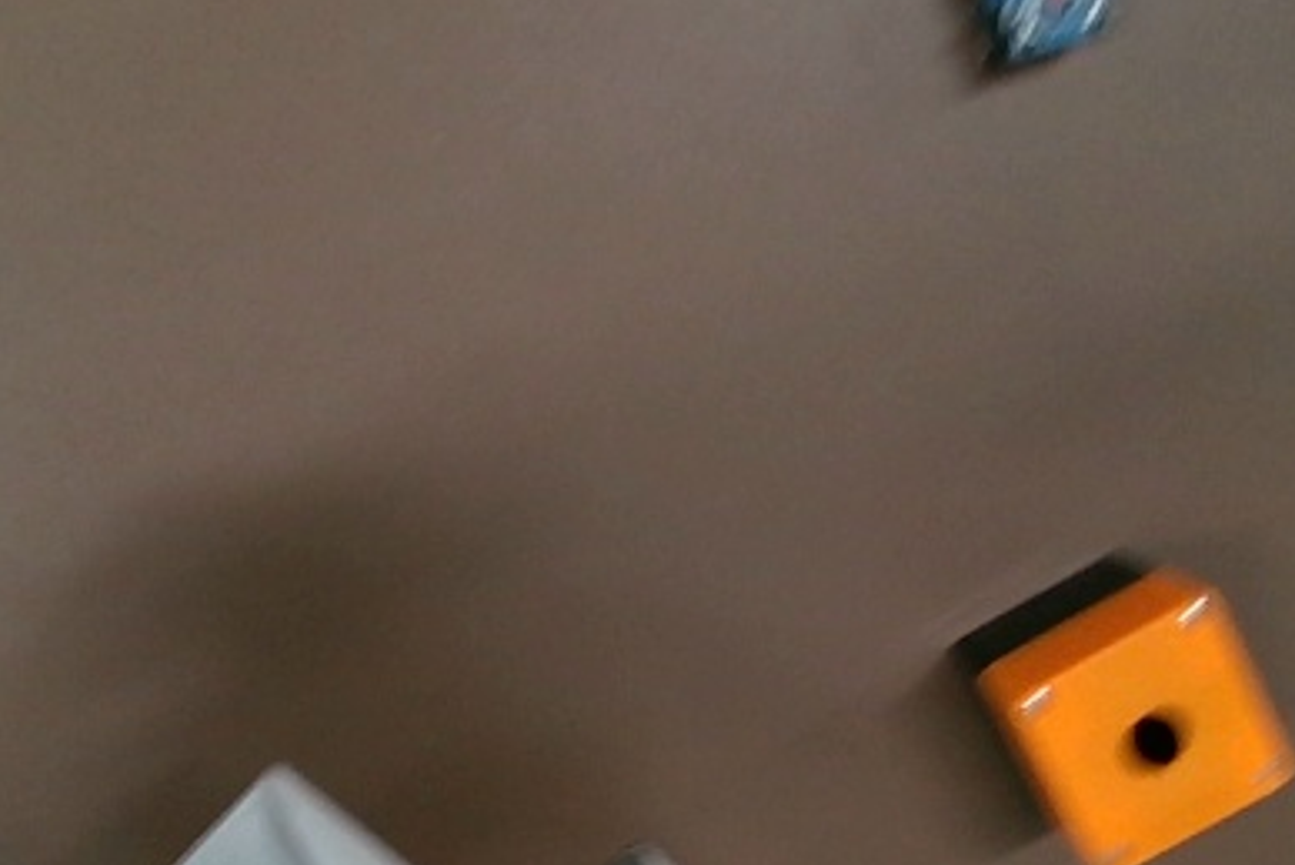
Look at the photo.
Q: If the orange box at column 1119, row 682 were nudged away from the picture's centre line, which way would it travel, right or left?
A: right
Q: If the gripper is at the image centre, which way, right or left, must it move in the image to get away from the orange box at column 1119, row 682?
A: left
